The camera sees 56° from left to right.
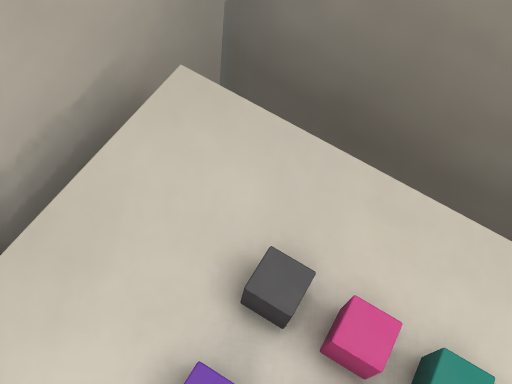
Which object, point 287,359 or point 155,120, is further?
point 155,120

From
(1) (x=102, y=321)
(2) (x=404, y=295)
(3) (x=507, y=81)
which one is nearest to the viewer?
(1) (x=102, y=321)

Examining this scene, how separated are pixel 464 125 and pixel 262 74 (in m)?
0.378

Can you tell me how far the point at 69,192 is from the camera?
18.22 inches

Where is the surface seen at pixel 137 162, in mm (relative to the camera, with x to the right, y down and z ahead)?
(-119, -30, 486)

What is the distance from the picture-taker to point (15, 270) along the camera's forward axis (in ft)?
1.383

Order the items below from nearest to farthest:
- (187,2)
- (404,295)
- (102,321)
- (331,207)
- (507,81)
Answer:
(102,321) < (404,295) < (331,207) < (187,2) < (507,81)

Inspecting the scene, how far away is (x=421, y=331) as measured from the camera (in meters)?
0.434

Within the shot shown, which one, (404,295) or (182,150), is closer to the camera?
(404,295)

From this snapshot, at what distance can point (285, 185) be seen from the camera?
0.492 metres

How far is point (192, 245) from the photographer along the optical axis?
0.450 m

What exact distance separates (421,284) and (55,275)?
334mm

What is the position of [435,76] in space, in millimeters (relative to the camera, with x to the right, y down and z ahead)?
(271, -175, 730)

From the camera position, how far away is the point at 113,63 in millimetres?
535

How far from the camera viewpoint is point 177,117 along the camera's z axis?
518mm

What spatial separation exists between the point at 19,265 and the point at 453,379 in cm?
37.3

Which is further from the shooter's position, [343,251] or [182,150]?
[182,150]

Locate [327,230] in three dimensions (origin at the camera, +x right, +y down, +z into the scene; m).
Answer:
(0.070, 0.038, 0.473)

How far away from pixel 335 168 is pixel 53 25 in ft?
0.985

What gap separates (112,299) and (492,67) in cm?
58.2

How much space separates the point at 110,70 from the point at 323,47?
394 millimetres

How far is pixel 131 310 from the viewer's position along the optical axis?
1.365 ft

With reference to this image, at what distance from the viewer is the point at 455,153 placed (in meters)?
0.826
